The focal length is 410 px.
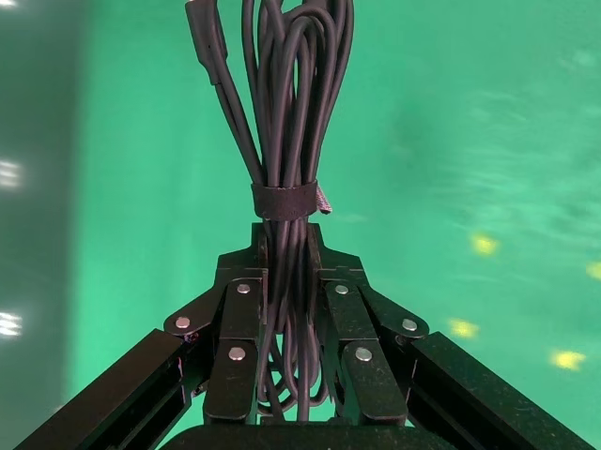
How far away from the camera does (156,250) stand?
0.338 meters

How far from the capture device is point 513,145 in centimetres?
25.3

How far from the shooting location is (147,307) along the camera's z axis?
353mm

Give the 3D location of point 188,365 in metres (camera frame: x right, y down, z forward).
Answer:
(-0.029, 0.036, 0.102)

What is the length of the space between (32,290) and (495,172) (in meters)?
0.420

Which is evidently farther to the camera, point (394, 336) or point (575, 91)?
point (575, 91)

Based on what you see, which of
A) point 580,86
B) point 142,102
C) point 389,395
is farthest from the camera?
point 142,102

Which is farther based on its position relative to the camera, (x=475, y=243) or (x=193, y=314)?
(x=475, y=243)

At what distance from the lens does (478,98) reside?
25.3cm

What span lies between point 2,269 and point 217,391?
422 mm

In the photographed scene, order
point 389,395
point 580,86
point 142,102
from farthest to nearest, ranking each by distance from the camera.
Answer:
point 142,102 → point 580,86 → point 389,395

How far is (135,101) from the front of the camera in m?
0.315

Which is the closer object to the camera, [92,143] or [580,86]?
[580,86]

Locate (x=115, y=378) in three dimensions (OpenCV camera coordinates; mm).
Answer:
(-40, 34, 85)

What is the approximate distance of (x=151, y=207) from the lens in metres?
0.331

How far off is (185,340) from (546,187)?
237 millimetres

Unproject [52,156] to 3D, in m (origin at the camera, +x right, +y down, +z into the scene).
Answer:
(-0.224, -0.062, 0.349)

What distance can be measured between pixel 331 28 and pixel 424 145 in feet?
0.525

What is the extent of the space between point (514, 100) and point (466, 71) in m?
0.032

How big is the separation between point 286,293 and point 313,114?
0.207 ft

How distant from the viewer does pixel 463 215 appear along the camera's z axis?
26.8cm

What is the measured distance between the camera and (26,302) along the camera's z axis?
1.287 ft

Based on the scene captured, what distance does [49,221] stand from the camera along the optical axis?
36.5cm
